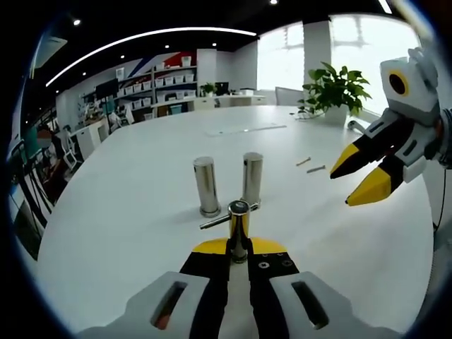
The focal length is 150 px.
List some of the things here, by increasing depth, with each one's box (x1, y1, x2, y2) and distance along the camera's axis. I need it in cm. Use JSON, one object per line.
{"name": "silver metal cylinder", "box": [228, 201, 250, 263], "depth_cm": 8.9}
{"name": "silver metal cylinder", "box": [194, 157, 221, 218], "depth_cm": 13.4}
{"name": "silver metal cylinder", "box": [242, 153, 263, 205], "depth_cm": 14.1}
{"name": "green potted plant", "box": [299, 62, 371, 125], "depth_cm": 56.2}
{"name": "office chair", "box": [275, 87, 304, 107], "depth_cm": 145.5}
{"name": "green potted plant", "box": [201, 83, 216, 97], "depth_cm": 284.7}
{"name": "white storage bin", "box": [143, 81, 151, 90], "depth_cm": 354.6}
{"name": "white storage bin", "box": [182, 56, 191, 67], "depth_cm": 376.7}
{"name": "white storage bin", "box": [165, 76, 174, 85], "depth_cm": 380.6}
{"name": "white storage bin", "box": [174, 75, 184, 84], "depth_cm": 393.7}
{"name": "white storage bin", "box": [185, 74, 194, 83], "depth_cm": 405.4}
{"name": "white storage bin", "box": [186, 90, 196, 97], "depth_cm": 430.5}

